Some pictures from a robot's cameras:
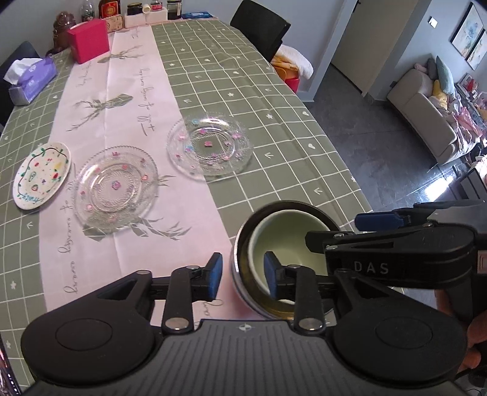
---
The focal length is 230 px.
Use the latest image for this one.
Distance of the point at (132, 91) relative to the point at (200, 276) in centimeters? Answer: 49.6 cm
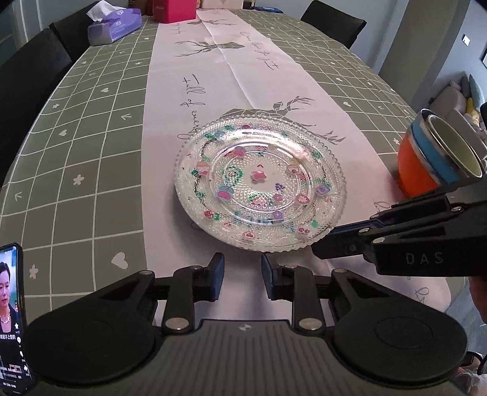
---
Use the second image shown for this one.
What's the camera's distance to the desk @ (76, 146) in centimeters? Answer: 21.7 cm
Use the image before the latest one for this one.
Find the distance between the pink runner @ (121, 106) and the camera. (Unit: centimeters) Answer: 40.0 cm
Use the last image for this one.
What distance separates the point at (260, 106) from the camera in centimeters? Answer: 28.9 cm
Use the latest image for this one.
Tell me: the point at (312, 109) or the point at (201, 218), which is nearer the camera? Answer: the point at (201, 218)
